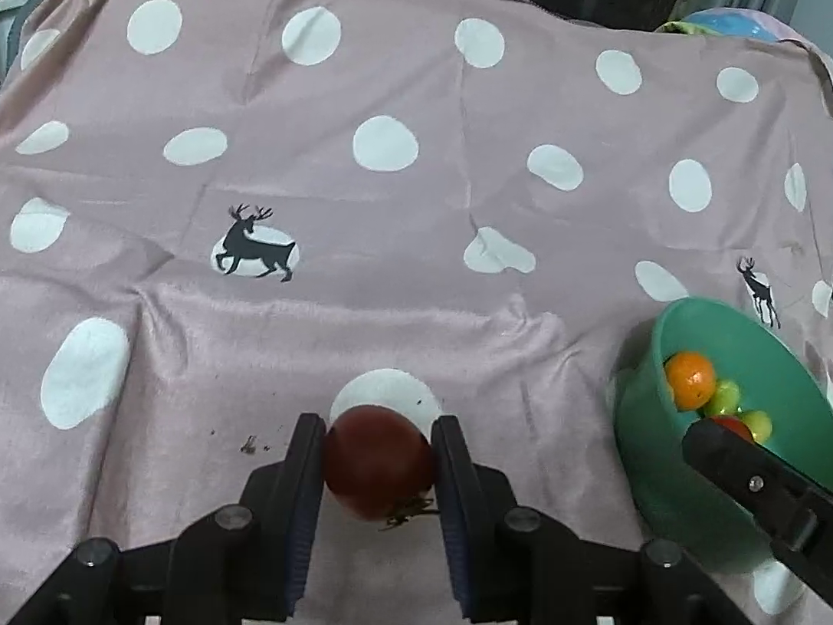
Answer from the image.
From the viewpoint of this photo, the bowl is 7.9 in away.
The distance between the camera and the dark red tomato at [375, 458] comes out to 4.2 in.
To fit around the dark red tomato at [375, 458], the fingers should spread 1.0 in.
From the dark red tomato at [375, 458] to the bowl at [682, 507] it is 7.8 in.
